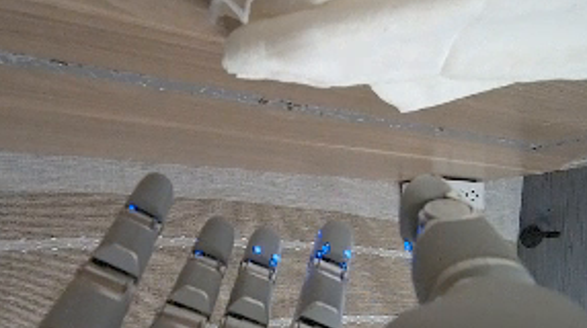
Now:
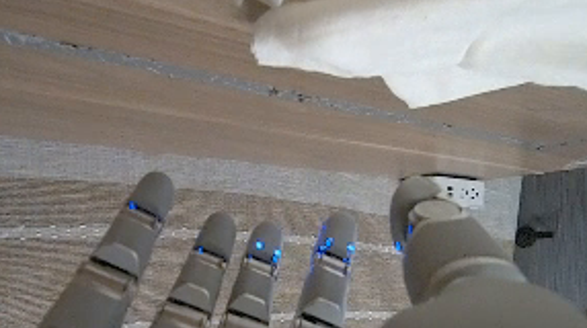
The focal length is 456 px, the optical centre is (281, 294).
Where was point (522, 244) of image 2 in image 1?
[527, 244]
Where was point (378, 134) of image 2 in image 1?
[372, 139]
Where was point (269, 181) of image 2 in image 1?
[267, 188]
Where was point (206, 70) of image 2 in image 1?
[194, 83]
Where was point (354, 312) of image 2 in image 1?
[355, 316]
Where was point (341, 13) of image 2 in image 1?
[315, 26]
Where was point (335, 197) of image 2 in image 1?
[333, 202]
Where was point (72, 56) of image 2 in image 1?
[63, 73]
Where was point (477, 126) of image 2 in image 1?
[469, 129]
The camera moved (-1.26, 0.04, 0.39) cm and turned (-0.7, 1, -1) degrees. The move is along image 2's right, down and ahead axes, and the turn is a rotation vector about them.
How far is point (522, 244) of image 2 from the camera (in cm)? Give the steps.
Same point in image 1: (527, 244)
Lens distortion: small
Without the rotation = (527, 244) rotated by (0.7, -1, 1) degrees = (518, 243)
Parallax in x = 518 − 522 = -4 px, too small to triangulate
Depth by eye ≈ 205.2 cm
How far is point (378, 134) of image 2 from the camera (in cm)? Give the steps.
Same point in image 1: (372, 139)
Lens distortion: small, but non-square pixels can throw off triangulation
Depth by eye ≈ 49.5 cm
